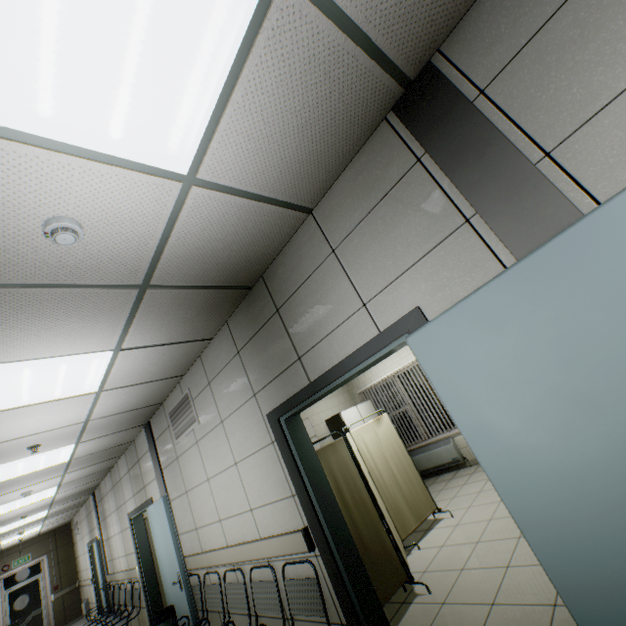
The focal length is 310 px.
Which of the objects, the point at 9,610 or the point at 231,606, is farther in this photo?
the point at 9,610

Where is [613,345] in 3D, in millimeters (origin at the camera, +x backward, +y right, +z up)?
(-1192, 1146, -125)

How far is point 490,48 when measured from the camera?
1.57 m

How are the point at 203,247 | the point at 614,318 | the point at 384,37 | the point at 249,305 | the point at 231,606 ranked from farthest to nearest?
the point at 231,606 > the point at 249,305 > the point at 203,247 > the point at 384,37 > the point at 614,318

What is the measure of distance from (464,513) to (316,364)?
3.88 meters

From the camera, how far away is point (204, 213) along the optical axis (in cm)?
201

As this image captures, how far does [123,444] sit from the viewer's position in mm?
6000

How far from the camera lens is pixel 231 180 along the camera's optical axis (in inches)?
73.9

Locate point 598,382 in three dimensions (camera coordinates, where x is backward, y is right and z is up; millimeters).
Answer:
(-1236, 1126, -276)

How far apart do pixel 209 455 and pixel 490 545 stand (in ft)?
11.1

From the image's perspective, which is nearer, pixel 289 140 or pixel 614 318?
pixel 614 318

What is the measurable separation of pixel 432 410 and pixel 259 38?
23.5 ft

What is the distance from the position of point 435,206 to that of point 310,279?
3.55ft

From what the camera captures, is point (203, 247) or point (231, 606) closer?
point (203, 247)

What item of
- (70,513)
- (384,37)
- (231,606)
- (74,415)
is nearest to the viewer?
(384,37)

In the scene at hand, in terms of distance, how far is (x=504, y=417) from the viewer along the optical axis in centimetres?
150

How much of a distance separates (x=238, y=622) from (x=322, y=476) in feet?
8.22

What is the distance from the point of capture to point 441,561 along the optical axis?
362 cm

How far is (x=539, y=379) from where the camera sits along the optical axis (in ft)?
4.53

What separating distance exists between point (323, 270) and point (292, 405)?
1201 millimetres

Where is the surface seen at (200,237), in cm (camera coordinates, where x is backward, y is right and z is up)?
(-217, -78, 53)

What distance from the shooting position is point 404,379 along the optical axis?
770 cm

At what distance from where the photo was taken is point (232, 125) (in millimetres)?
1595
